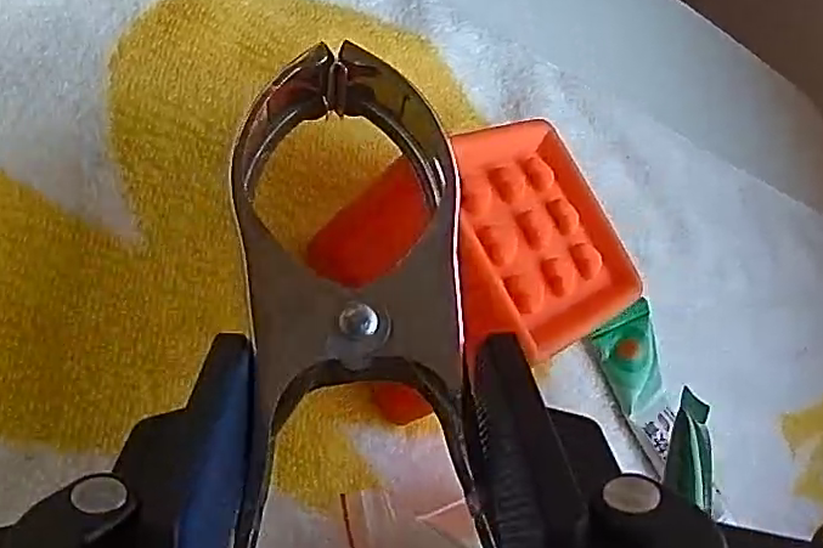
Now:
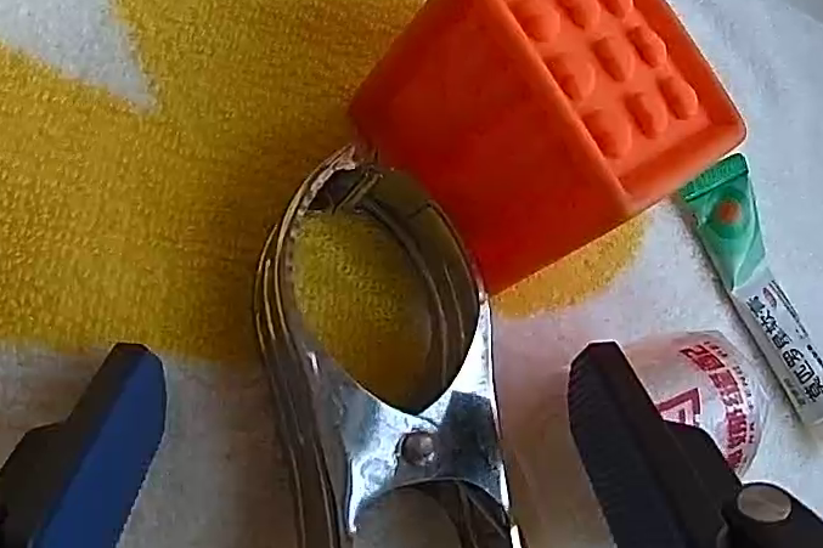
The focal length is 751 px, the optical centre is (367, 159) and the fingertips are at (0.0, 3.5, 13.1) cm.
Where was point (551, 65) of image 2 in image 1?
[480, 234]
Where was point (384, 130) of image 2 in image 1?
[336, 274]
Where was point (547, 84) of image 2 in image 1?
[476, 250]
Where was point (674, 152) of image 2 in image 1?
[580, 306]
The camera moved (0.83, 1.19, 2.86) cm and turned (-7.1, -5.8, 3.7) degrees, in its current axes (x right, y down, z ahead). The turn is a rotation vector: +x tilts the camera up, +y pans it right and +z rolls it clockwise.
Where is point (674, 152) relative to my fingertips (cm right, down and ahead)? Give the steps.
In image 1: (580, 306)
Lens distortion: too large to triangulate
Depth by eye ≈ 13.4 cm
Right of the camera ≈ 5.8 cm
Down from the camera ≈ -0.1 cm
From the fingertips = (right, down, depth) − fingertips = (5.8, -0.1, 13.4) − (0.0, 3.5, 13.1) = (5.8, -3.6, 0.3) cm
Would the fingertips close on that exact spot? no
